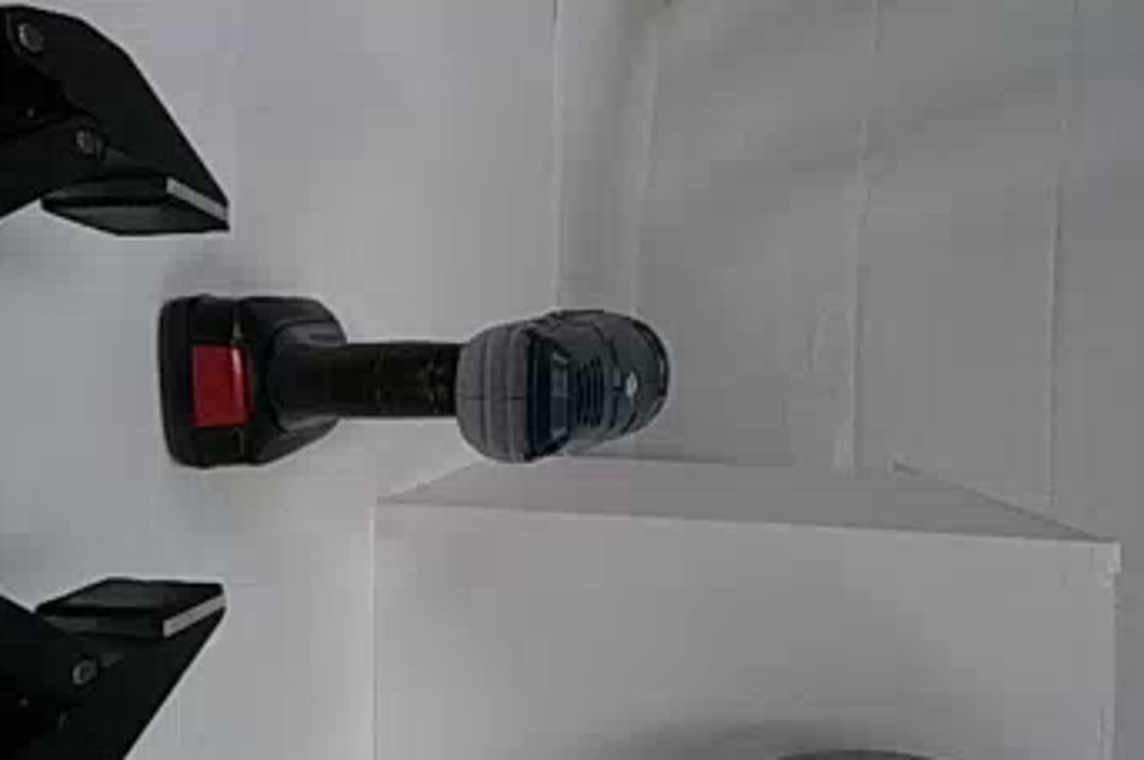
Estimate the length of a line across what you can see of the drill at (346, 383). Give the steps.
True span ≈ 18.3 cm
Edges: (161, 383), (668, 383)
Span in pixels = 668 − 161 = 507 px
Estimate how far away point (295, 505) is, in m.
0.35
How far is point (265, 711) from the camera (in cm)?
33.3
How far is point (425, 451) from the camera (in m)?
0.53
